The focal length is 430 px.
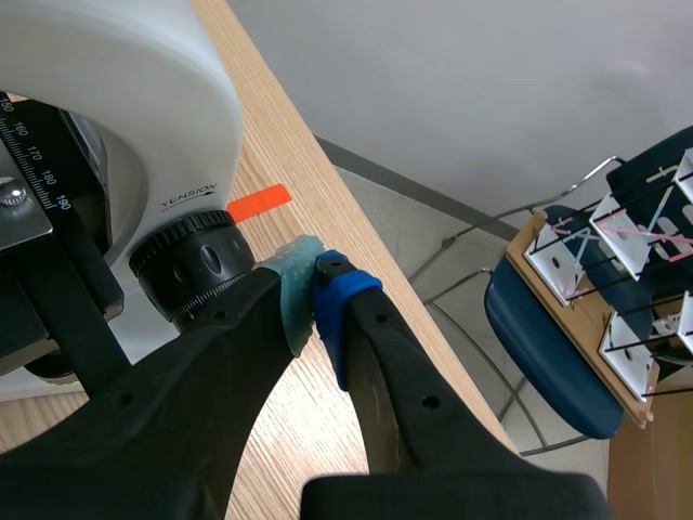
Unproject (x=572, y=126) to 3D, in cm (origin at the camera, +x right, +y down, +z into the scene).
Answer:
(59.9, -36.0, 114.9)

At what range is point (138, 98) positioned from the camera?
0.116m

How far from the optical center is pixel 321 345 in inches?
14.55

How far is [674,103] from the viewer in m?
1.041

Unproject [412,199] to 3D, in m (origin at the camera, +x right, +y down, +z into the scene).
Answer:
(0.212, -0.210, 1.540)

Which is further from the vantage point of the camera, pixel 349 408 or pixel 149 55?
pixel 349 408

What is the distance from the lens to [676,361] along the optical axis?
1.038m

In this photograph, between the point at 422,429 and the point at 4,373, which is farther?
the point at 4,373

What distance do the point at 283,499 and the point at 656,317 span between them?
1.103 m

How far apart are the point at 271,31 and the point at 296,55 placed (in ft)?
0.272

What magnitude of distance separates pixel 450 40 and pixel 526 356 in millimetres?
730

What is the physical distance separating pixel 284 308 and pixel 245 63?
1.339 feet

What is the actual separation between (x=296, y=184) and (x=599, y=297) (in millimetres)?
930

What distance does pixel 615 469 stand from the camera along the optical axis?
1.485 m

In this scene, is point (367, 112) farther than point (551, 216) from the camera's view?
Yes

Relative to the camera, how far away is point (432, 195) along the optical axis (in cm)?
150.3

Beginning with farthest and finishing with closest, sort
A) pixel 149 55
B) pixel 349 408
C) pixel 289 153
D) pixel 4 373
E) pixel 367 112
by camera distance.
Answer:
pixel 367 112 > pixel 289 153 > pixel 349 408 > pixel 4 373 > pixel 149 55

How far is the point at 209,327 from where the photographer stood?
3.30 inches

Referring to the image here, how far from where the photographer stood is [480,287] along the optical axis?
60.96 inches

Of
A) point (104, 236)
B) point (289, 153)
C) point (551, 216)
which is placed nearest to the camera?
point (104, 236)

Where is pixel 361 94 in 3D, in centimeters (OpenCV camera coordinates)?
(2.1, -43.9, 114.0)

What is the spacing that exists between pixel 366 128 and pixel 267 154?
2.923ft

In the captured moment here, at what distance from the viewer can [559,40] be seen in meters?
0.936
